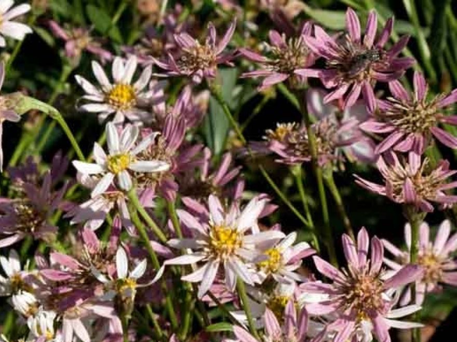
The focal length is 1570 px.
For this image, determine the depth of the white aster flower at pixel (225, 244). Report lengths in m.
0.370 meters
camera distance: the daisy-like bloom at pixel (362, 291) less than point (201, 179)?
Yes
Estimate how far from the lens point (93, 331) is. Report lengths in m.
0.401 meters
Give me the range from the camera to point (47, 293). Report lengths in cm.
39.5 centimeters
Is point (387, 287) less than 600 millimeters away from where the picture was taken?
Yes
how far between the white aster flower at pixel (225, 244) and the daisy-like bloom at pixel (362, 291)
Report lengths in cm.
3.4 centimeters
